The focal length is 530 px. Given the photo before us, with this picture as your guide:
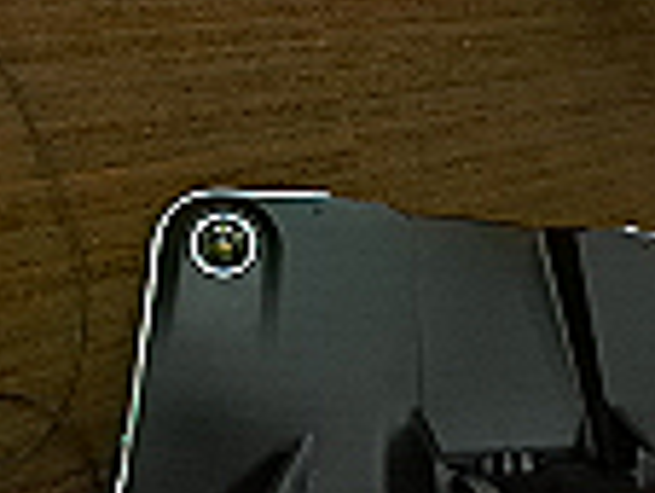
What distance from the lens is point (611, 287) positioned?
0.535 metres

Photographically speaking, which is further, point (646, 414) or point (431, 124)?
point (431, 124)

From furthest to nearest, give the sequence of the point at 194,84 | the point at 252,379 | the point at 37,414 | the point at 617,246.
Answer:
the point at 194,84 → the point at 37,414 → the point at 617,246 → the point at 252,379

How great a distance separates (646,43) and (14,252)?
1122mm

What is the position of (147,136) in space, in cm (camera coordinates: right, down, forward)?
(-24.7, -15.4, 76.4)

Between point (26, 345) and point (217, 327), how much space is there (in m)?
0.384

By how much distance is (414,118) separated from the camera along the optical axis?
0.822 metres

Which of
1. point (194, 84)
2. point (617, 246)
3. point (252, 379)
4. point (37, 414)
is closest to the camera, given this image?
point (252, 379)

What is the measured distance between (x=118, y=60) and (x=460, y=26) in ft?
1.759

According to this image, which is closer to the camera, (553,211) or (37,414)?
(37,414)

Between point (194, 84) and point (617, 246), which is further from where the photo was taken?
point (194, 84)

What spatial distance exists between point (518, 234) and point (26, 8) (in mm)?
725

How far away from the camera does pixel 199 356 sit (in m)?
0.444

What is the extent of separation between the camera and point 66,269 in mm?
718

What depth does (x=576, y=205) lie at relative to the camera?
883 millimetres

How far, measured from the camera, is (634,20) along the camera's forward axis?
0.974 m

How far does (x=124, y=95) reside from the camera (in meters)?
0.764

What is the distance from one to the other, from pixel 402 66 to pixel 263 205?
18.72 inches

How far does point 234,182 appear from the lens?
78.6cm

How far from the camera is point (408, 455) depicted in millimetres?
441

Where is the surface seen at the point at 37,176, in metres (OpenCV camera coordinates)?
(-0.366, -0.089, 0.716)

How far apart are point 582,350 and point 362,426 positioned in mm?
252

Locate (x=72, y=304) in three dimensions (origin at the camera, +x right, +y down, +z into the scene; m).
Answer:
(-0.327, 0.075, 0.725)
